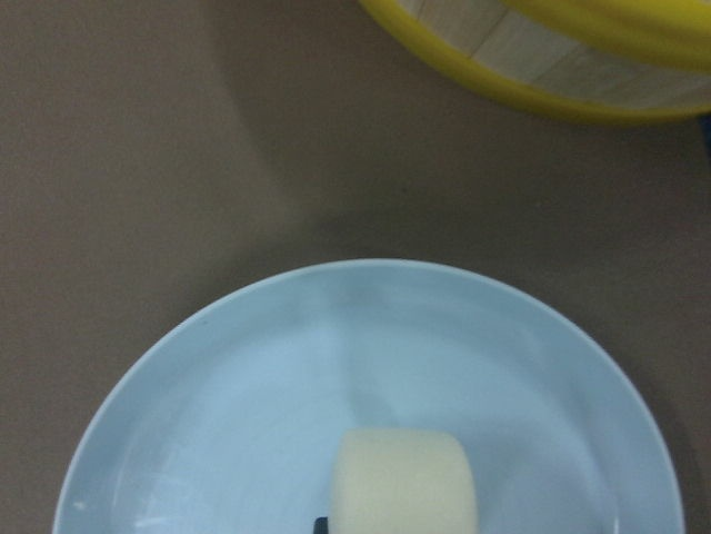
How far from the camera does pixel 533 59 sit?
127 millimetres

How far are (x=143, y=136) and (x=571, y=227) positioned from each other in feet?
0.454

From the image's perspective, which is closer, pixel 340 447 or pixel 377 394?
pixel 340 447

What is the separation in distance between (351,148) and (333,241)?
0.030 metres

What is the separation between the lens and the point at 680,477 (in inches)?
6.88

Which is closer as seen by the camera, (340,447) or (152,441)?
(340,447)

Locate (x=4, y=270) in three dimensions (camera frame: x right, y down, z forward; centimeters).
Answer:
(-11.1, 0.0, 16.2)

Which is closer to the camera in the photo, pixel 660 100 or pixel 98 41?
pixel 660 100

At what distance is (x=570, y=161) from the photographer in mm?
165

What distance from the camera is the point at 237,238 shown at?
0.164 metres

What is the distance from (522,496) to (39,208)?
18.0 centimetres

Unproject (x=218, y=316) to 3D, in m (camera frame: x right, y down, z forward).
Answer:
(-0.039, 0.013, 0.148)

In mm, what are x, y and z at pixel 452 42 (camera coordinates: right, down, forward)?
(26, -61, 140)

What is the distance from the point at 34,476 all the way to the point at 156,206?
0.318ft

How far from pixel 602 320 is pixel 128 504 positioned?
6.41 inches

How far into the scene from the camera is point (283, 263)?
165 mm

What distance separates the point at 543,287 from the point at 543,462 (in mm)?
57

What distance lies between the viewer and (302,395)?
166 mm

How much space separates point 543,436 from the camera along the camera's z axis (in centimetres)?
16.8

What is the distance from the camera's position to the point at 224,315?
149 millimetres

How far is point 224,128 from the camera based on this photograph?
161 mm
